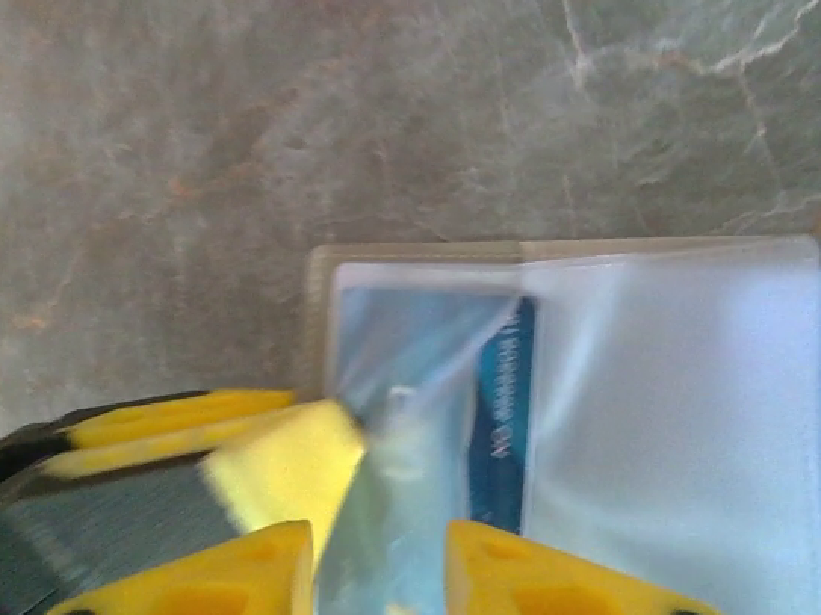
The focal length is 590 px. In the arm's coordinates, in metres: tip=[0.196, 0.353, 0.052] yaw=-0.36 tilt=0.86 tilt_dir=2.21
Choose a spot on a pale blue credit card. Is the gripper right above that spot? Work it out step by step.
Pale blue credit card: at (404, 484)
Where the gripper would land: (499, 501)
Error right in the image ≈ -0.026 m
Error up in the image ≈ -0.002 m
Image right, in the arm's axes = (cos(yaw), sin(yaw)) = (cos(-0.36), sin(-0.36)) = (0.936, -0.352)
Image up, in the arm's axes = (-sin(yaw), cos(yaw)) = (0.352, 0.936)
Move = error right * image right + error up * image up = -0.026 * (0.936, -0.352) + (-0.002) * (0.352, 0.936) = (-0.025, 0.007) m
Goal = tip + move = (0.196, 0.353) + (-0.025, 0.007) = (0.171, 0.360) m
Distance to move = sqrt((-0.025)^2 + 0.007^2) = 0.026 m
Lined up (within 0.02 m)? 0.026 >= 0.02, so no
